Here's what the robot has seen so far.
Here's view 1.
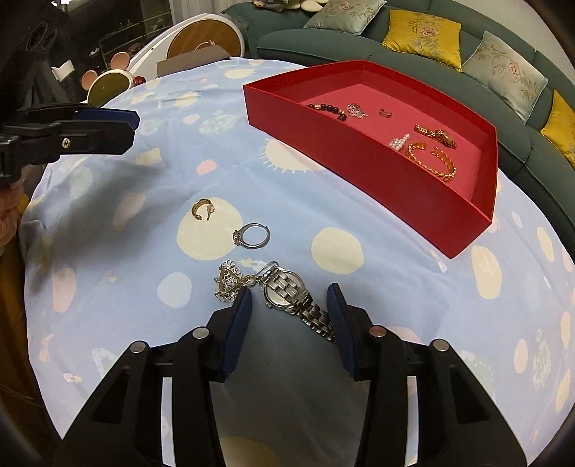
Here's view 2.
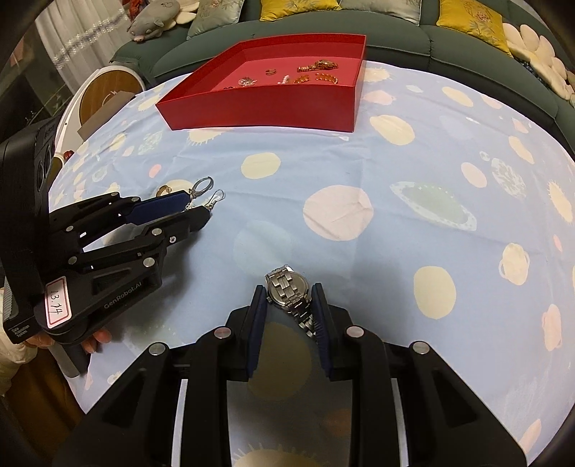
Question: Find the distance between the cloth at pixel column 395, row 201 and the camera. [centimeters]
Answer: 14.3 centimeters

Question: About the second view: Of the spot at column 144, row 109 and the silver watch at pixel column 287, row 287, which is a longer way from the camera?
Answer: the spot at column 144, row 109

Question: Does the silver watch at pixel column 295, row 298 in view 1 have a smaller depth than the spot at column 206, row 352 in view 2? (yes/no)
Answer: no

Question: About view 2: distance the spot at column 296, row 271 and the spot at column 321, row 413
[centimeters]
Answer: 8.9 centimeters

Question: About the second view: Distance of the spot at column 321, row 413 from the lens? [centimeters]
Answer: 9.2 centimeters

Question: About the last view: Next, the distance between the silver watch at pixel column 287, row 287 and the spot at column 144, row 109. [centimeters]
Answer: 49.0 centimeters

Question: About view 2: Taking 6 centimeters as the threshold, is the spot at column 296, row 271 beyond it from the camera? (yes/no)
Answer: yes

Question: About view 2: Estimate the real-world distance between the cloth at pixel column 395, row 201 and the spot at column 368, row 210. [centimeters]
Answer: 2.2 centimeters

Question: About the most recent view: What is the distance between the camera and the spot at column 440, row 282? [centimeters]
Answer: 11.2 centimeters

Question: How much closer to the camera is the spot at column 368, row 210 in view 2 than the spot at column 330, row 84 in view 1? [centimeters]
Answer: 12.1 centimeters

